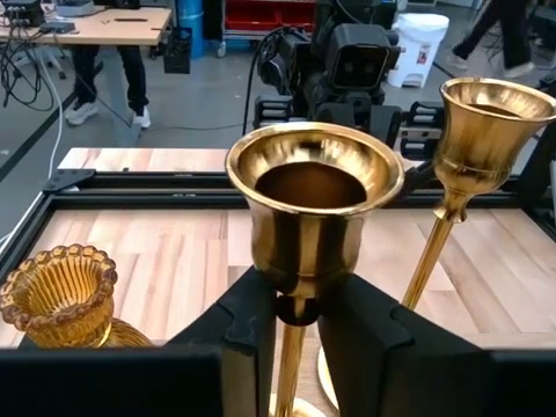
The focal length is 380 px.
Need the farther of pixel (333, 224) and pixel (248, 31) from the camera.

Comparing pixel (248, 31) and pixel (333, 224), the more distant object is pixel (248, 31).

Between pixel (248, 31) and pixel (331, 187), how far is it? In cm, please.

The estimated distance from pixel (248, 31) to pixel (331, 187) is 423.5 cm.

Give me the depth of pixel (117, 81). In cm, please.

From the lens, pixel (117, 81) is about 231.8 cm away.

